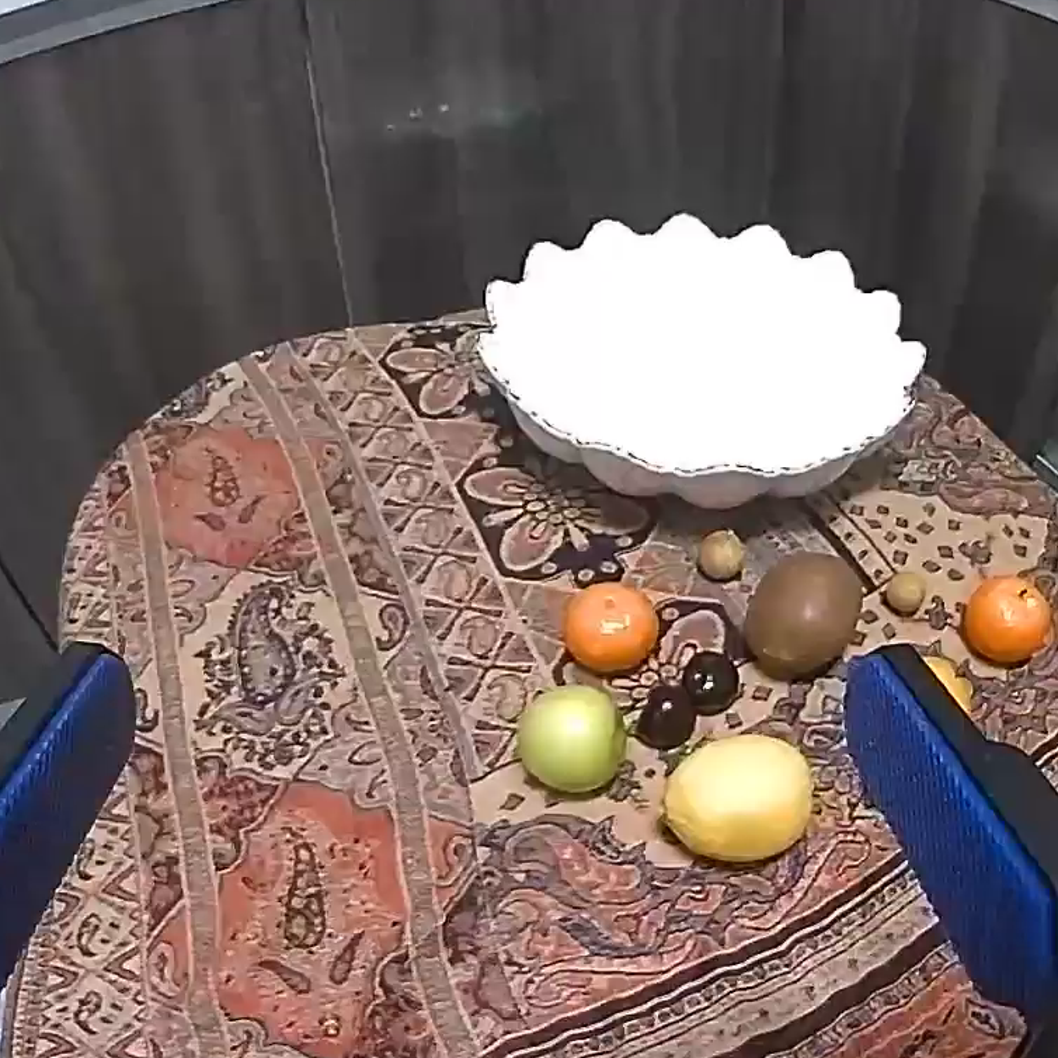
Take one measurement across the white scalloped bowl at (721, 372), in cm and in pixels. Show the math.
Real size: about 27.1 cm
Edges: (490, 331), (911, 393)
Size in pixels = sqrt((911 - 490)^2 + (393 - 331)^2) = 426 px
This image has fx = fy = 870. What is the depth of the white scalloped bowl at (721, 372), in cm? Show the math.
Distance = focal length * real size / size in pixels = 870 * 27.1 / 426 = 55.3 cm
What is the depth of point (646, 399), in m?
0.573
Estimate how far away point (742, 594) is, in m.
0.447
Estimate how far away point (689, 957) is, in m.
0.288
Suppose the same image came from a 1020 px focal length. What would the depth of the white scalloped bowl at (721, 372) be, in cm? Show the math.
Distance = focal length * real size / size in pixels = 1020 * 27.1 / 426 = 64.9 cm
